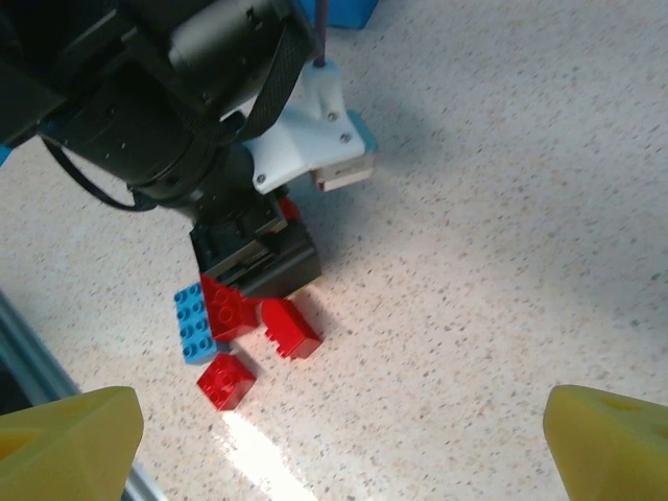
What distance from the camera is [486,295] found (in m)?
0.279

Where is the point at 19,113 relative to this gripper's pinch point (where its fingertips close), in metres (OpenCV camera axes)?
(-0.109, -0.083, 0.045)

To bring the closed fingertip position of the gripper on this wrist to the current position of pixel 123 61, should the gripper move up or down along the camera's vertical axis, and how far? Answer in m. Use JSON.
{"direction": "up", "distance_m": 0.108}

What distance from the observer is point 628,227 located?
0.856 ft

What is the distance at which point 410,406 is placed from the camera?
0.275 meters

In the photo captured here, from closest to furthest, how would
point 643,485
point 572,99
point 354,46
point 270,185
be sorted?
point 643,485 < point 270,185 < point 572,99 < point 354,46

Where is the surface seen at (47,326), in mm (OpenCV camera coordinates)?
(-304, 75, 426)

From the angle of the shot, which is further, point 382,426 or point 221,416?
point 221,416

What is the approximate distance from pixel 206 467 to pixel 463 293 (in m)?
0.236

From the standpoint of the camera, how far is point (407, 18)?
379 millimetres

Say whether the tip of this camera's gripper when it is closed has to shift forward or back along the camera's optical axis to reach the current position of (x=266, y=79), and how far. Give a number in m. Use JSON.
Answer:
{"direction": "forward", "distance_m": 0.077}

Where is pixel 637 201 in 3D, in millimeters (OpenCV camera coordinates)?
(197, -34, 263)

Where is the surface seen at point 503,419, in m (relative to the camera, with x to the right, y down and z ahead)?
(0.105, 0.103, 0.254)

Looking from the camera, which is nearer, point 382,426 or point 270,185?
point 270,185

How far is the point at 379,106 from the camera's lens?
1.180ft

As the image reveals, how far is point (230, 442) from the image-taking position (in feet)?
1.029

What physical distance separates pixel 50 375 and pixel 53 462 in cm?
42.3

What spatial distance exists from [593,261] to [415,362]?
0.437 ft

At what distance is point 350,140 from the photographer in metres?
0.237

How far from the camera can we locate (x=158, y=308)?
14.95 inches

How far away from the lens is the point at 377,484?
26.8 centimetres

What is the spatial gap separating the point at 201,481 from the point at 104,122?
27.2 centimetres

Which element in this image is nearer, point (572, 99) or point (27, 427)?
point (27, 427)

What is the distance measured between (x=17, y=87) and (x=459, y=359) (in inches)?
10.46

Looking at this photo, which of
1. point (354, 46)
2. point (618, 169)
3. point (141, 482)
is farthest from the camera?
point (354, 46)

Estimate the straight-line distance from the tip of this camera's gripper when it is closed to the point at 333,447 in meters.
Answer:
0.217

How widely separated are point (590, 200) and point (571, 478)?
0.791 ft
